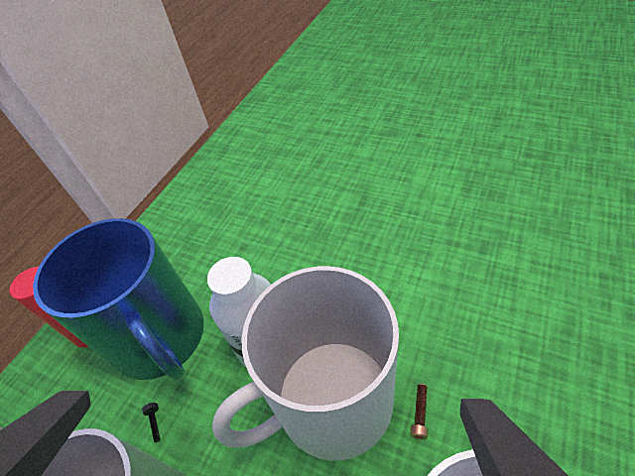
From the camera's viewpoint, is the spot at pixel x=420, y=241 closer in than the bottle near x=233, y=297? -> no
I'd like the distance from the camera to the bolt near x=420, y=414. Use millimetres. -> Around 306 millimetres.
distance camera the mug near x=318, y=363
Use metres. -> Estimated at 0.345 metres.
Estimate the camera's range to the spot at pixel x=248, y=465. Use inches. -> Looks like 12.1 inches.
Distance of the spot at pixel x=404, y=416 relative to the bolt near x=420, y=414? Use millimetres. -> About 14 millimetres, straight-line.
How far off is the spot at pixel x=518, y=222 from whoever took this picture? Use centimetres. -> Its depth is about 41.7 centimetres.
